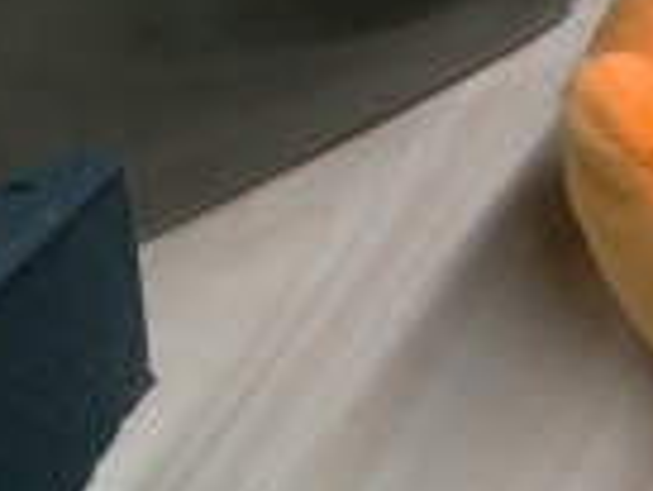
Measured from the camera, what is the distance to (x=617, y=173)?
0.580 ft

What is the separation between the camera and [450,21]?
27.7 centimetres

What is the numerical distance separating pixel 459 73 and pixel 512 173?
38mm

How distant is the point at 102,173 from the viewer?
83mm

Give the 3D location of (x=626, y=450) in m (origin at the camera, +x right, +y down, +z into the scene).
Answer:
(0.065, 0.044, 0.222)

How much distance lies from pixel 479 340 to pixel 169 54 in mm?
95

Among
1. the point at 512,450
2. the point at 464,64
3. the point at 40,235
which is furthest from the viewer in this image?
the point at 464,64

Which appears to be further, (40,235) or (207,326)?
(207,326)

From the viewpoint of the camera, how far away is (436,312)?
0.248 meters

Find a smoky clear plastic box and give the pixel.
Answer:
[240,7]

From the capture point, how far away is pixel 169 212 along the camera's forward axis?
0.262 m

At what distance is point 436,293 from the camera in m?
0.252

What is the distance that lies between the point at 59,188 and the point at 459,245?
0.188 m

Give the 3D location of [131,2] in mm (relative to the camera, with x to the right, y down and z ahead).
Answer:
(-38, -49, 210)

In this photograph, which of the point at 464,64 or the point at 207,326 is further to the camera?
the point at 464,64

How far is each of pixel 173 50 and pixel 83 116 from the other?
0.023 m

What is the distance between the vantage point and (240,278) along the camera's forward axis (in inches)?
10.13

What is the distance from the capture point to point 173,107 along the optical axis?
9.38 inches
